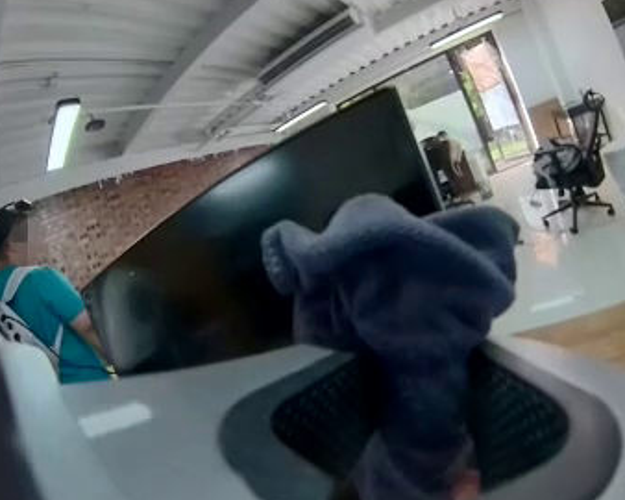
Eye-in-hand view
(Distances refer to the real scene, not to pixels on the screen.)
Q: Give me the direct distance from the point at x=370, y=54 to the point at x=605, y=347.
A: 5.16 m
Q: Camera distance of the point at x=605, y=347?
A: 0.29 m
Q: From the camera, how far is the point at x=370, y=54?
A: 4.05 m
Q: camera to the point at x=516, y=97 longer than camera to the point at x=568, y=243?
A: yes
Q: Give the depth of the point at x=564, y=302 relative to the camera.
A: 1.14 m
Q: From this vantage point, how far off is the point at x=230, y=75?
A: 3.28 m
Q: Say the depth of the point at x=557, y=258.
A: 1.44 m
